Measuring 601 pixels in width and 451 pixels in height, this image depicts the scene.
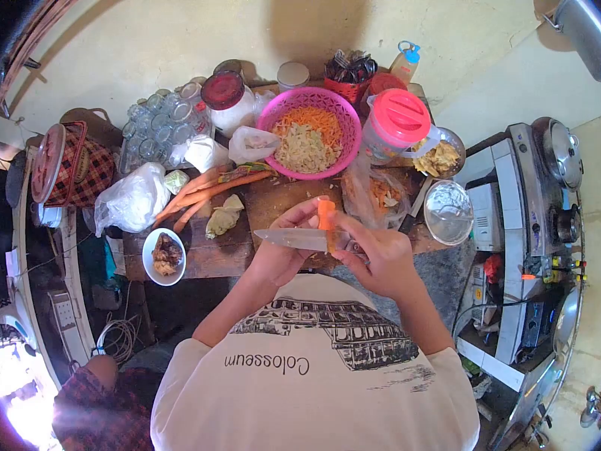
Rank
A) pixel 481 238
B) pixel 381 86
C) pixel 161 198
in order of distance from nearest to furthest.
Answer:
pixel 381 86
pixel 161 198
pixel 481 238

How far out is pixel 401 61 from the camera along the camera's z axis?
0.494m

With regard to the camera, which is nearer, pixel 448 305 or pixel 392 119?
pixel 392 119

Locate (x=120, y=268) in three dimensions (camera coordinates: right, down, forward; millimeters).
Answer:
(-1069, 245, 1040)

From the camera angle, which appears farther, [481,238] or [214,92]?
[481,238]

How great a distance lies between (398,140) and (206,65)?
587 millimetres

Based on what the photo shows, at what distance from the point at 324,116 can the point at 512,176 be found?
3.364ft

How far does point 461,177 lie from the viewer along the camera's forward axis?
1.244m

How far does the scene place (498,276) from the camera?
107.2 centimetres

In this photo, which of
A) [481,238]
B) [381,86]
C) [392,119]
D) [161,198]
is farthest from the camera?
[481,238]

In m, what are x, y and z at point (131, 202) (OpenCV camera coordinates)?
(-0.424, -0.059, 0.464)

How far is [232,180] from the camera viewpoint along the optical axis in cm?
58.7

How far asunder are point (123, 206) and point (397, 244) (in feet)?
1.972

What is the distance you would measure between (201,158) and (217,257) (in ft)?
0.872

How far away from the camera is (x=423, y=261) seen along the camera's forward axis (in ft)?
4.172

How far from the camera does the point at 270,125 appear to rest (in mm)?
590

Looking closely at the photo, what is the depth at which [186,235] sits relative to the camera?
61.0 centimetres

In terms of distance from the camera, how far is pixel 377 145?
19.02 inches

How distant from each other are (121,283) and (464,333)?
7.719 feet

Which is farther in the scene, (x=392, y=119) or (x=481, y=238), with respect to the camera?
(x=481, y=238)

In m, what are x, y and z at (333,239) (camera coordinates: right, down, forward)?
(0.040, 0.017, 0.282)

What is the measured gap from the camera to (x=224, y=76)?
426 millimetres

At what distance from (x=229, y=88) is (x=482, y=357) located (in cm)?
186.3
